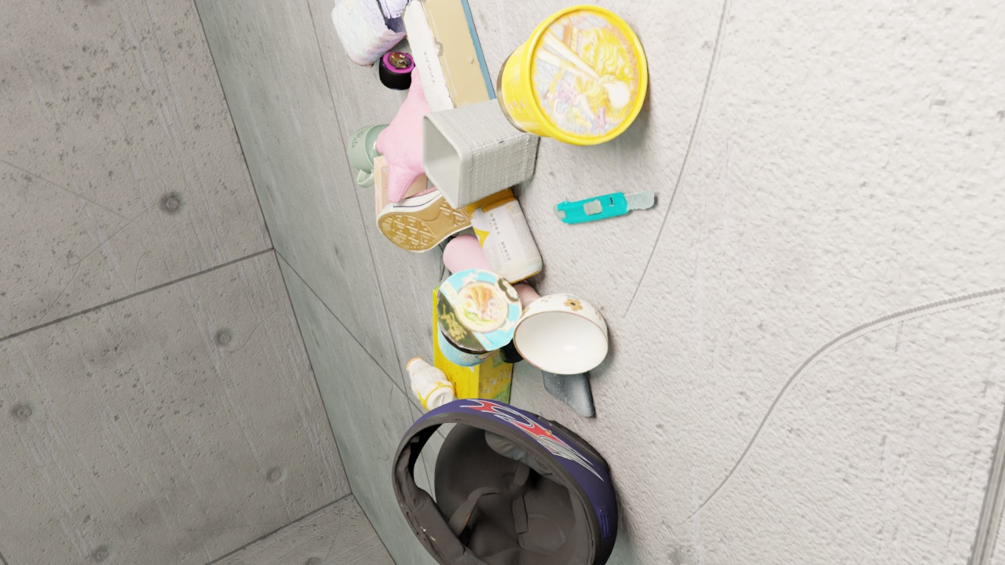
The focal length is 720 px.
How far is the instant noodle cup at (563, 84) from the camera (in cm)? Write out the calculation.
Edges: (497, 77), (648, 76)
True size ~ 14.1 cm
Apparent size = sqrt((648 - 497)**2 + (77 - 76)**2) = 151 px
Distance = focal length * true size / apparent size = 720 * 14.1 / 151 = 67.2 cm
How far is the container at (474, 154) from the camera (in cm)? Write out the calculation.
Edges: (422, 153), (537, 153)
True size ~ 13.7 cm
Apparent size = 537 - 422 = 115 px
Distance = focal length * true size / apparent size = 720 * 13.7 / 115 = 85.8 cm
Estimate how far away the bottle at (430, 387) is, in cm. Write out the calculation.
Edges: (412, 358), (443, 404)
True size ~ 9.8 cm
Apparent size = sqrt((443 - 412)**2 + (404 - 358)**2) = 55 px
Distance = focal length * true size / apparent size = 720 * 9.8 / 55 = 128.3 cm
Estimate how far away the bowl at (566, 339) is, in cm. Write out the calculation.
Edges: (513, 338), (608, 338)
True size ~ 11.6 cm
Apparent size = 608 - 513 = 95 px
Distance = focal length * true size / apparent size = 720 * 11.6 / 95 = 87.9 cm
